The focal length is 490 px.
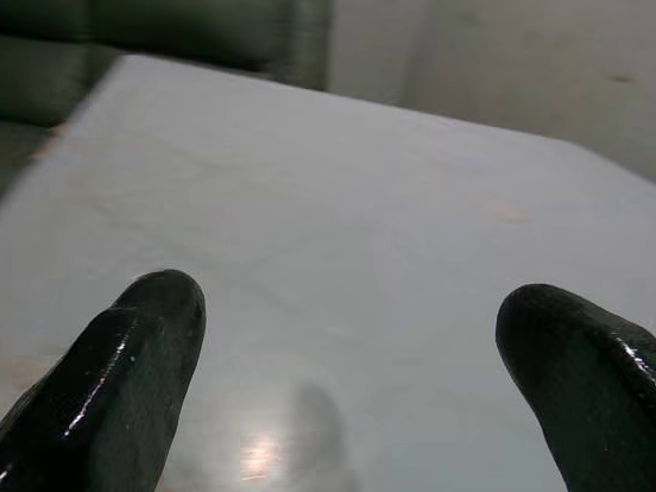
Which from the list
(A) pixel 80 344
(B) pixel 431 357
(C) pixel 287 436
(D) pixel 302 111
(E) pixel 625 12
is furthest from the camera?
(E) pixel 625 12

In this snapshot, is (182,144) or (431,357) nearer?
(431,357)

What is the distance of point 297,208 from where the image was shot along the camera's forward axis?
0.37m

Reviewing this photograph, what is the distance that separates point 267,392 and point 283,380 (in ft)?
0.03

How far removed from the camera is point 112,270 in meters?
0.25

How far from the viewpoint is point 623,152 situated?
0.91 meters

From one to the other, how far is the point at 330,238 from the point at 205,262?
9.8 cm

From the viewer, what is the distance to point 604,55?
0.96 metres

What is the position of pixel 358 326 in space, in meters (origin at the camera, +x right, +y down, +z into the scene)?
(0.016, 0.043, 0.259)

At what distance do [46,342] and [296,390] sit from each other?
10.6 cm

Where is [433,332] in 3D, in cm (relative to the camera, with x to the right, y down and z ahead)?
(5.9, 4.8, 27.0)

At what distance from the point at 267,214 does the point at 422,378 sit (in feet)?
0.56

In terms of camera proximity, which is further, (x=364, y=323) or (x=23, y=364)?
(x=364, y=323)

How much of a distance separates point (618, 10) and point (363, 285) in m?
0.96

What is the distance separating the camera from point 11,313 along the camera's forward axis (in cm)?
20.7

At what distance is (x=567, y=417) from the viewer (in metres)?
0.08

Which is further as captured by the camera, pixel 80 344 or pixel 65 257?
pixel 65 257

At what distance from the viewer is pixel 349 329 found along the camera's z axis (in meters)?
0.26

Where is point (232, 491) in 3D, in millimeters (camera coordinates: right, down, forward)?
(-32, 83, 161)

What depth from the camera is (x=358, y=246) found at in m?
0.34

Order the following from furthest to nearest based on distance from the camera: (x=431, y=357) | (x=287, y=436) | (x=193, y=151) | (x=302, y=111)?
1. (x=302, y=111)
2. (x=193, y=151)
3. (x=431, y=357)
4. (x=287, y=436)

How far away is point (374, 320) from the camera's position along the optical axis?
0.874 feet

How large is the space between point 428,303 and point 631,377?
229mm
